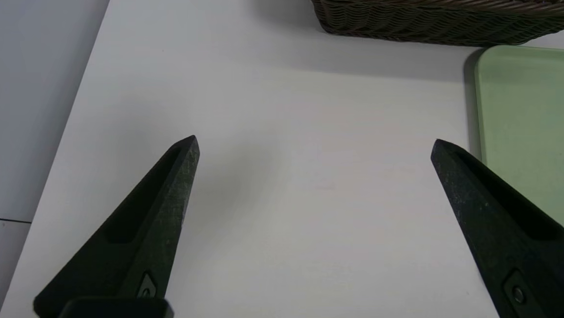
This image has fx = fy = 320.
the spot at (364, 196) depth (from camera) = 300 mm
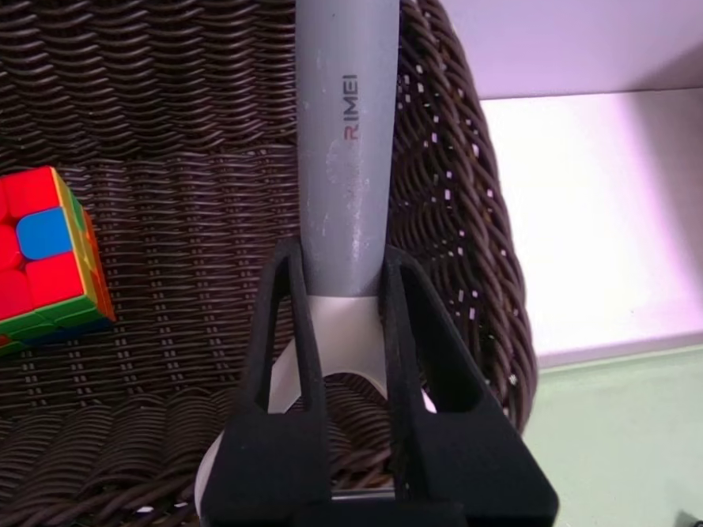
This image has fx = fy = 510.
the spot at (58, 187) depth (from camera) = 188 mm
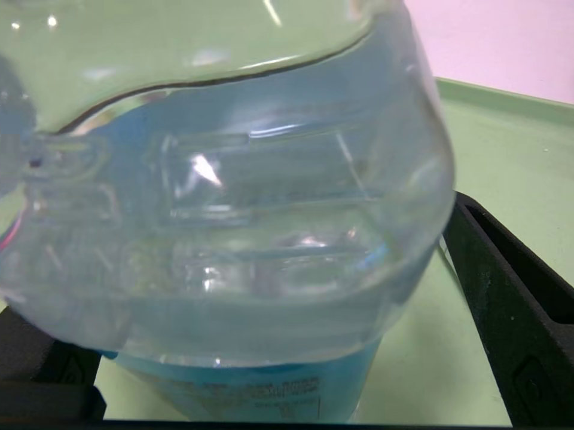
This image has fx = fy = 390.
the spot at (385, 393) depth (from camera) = 143 mm
